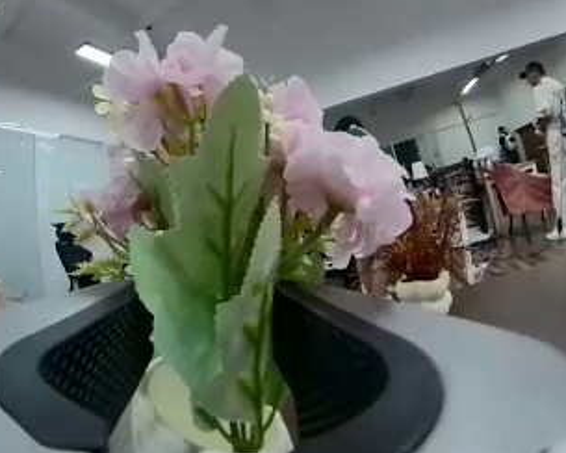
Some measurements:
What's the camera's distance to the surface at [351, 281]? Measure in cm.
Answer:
That's 328.9 cm.
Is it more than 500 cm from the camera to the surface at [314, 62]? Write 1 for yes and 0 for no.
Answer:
0
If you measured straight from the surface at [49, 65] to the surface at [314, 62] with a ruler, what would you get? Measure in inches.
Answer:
Around 147.8 in, point to point.
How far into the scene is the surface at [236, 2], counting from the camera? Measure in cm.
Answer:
Its depth is about 281.6 cm.
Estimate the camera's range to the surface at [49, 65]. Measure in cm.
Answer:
The depth is 247.3 cm.
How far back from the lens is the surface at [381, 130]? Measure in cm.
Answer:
Around 577.4 cm.
